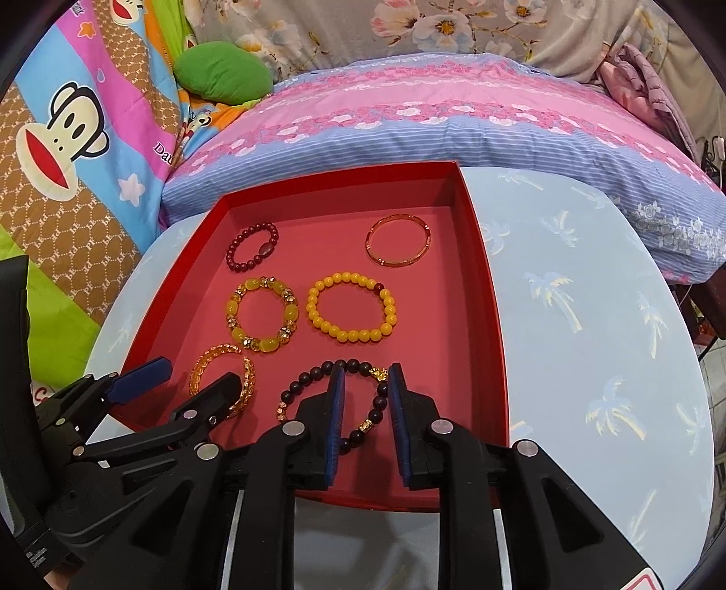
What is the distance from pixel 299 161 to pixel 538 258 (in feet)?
1.04

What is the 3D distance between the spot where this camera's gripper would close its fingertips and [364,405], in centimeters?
3.4

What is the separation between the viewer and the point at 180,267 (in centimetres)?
21.1

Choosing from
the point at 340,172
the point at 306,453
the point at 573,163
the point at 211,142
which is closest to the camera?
the point at 306,453

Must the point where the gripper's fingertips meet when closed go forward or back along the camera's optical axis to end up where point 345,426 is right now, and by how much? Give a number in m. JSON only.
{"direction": "forward", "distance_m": 0.021}

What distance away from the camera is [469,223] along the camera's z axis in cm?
17.4

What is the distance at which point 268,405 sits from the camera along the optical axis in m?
0.17

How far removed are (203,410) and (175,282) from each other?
0.480ft

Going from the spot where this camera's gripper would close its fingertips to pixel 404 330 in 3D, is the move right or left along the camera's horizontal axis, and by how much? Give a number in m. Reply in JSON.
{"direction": "right", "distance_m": 0.025}

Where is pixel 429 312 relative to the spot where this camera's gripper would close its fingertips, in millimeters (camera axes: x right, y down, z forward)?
(43, -32, 56)

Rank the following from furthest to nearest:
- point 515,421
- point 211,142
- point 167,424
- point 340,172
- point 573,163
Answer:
point 211,142
point 573,163
point 340,172
point 515,421
point 167,424

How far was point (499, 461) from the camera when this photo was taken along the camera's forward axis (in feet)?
0.22

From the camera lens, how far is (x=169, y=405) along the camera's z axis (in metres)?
0.18

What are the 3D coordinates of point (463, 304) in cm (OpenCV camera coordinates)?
(6.7, 0.0, 18.2)

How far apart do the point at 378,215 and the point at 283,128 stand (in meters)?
0.31

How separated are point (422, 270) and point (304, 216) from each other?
0.461 feet

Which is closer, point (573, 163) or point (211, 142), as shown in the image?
point (573, 163)

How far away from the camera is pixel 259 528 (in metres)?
0.04

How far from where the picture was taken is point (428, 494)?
0.12 meters

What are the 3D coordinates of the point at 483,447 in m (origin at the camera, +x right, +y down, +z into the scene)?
(0.035, 0.042, 0.071)

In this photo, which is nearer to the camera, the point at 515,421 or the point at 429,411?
the point at 429,411

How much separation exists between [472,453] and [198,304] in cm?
25.5

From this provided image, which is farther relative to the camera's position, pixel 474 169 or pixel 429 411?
pixel 474 169

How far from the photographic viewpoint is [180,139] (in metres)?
0.45

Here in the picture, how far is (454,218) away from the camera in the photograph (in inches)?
9.04

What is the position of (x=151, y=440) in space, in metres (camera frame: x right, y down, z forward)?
(-0.085, 0.054, 0.078)

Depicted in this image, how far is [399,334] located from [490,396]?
76 mm
